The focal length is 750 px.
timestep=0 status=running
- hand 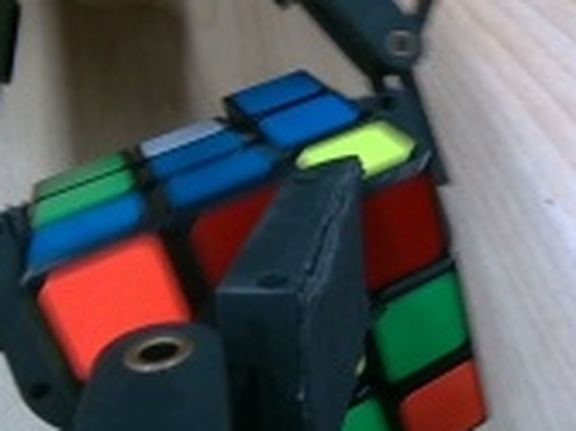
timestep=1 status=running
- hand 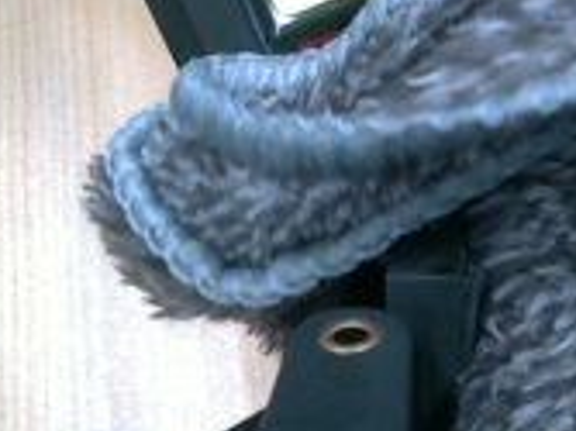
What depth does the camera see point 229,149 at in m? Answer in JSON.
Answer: {"answer_m": 0.083}
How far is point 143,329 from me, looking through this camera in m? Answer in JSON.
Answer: {"answer_m": 0.172}
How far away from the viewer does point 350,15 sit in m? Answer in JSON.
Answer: {"answer_m": 0.079}
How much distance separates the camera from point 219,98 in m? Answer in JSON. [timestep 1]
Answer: {"answer_m": 0.082}
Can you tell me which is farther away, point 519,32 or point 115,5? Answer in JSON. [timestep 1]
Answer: {"answer": "point 115,5"}
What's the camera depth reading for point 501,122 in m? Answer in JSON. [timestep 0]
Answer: {"answer_m": 0.205}
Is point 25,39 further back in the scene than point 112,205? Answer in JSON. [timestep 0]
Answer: {"answer": true}
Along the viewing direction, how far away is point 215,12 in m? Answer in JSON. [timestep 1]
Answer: {"answer_m": 0.096}
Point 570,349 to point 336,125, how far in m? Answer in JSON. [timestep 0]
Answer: {"answer_m": 0.084}
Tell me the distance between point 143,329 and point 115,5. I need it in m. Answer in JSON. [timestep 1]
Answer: {"answer_m": 0.098}
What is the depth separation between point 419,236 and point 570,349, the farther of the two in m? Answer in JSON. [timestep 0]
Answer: {"answer_m": 0.052}
